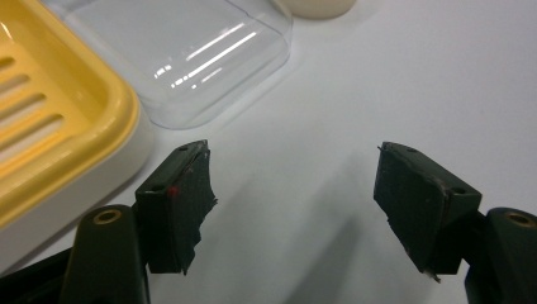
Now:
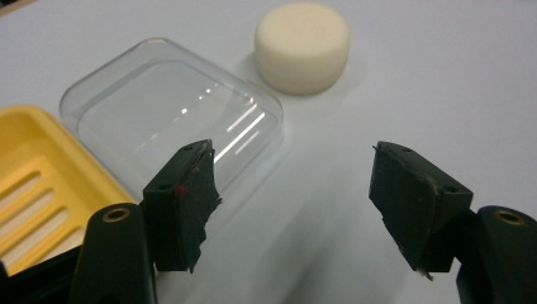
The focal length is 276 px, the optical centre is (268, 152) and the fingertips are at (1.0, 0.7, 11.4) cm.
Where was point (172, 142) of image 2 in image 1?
[169, 48]
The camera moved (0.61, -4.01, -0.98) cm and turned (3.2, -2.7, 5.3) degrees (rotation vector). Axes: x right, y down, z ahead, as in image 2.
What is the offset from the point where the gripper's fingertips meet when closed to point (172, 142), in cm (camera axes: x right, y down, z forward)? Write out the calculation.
In image 1: (169, 48)
Lens distortion: small
With the camera's turn undone = (169, 48) rotated by (-3.2, 2.7, -5.3) degrees = (177, 75)
Shift in y = 75 - 142 = -67 px
Pixels from centre = 75 - 152 = -77 px
Depth = (focal length * move down - pixels from centre * move ahead) / shift = (276 * (-4.01) - (-77) * (-0.98)) / (-67) = (-1106.76 - 75.46) / (-67) = -1182.22 / (-67) = 17.6 cm
Right of the camera = (x - centre x) * depth / focal length = (172 - 268) * 17.6 / 276 = -6.1 cm
Down from the camera = (y - centre y) * depth / focal length = (142 - 152) * 17.6 / 276 = -0.6 cm
From the fingertips = (right, down, depth) - fingertips = (-6.1, -0.6, 17.6) - (1.0, 0.7, 11.4) = (-7.1, -1.3, 6.2) cm
Would the fingertips close on that exact spot? no
